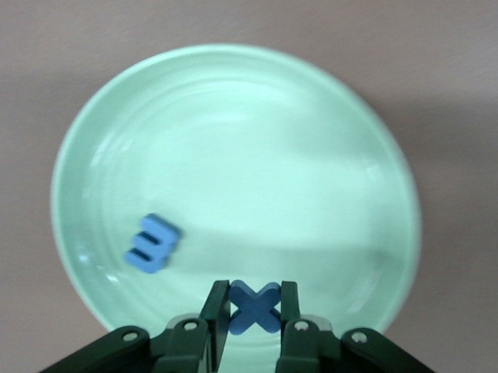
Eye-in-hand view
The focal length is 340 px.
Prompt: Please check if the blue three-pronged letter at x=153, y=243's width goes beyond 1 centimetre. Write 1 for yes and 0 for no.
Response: 1

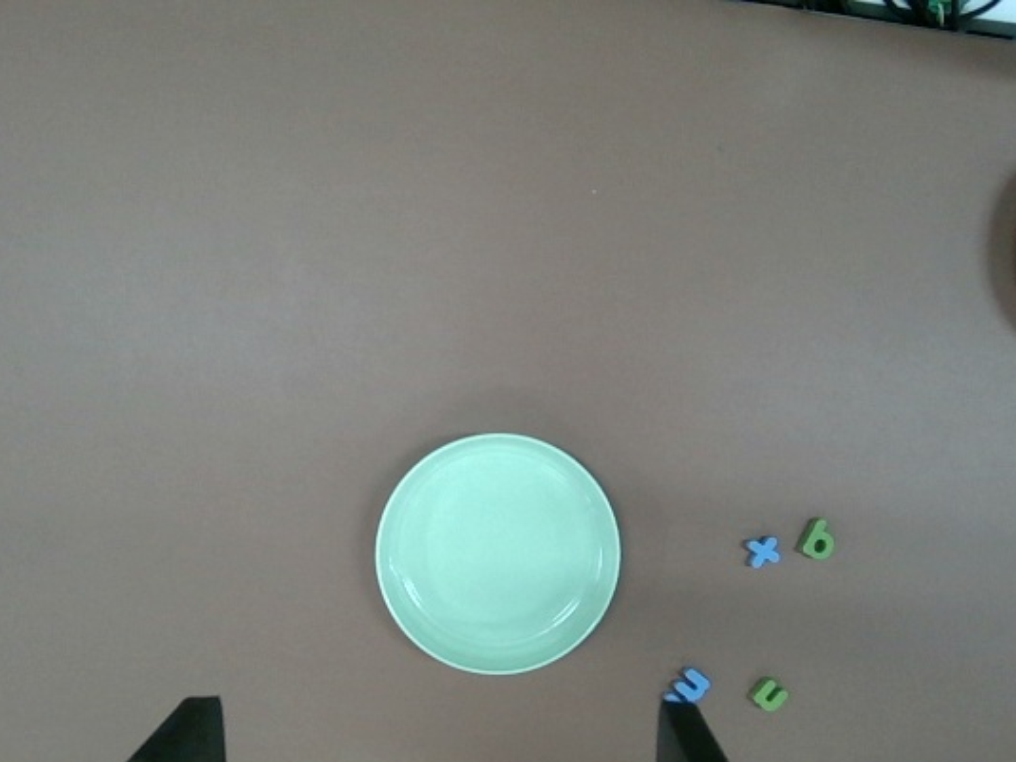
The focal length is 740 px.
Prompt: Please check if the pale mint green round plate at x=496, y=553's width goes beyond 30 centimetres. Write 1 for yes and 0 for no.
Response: 0

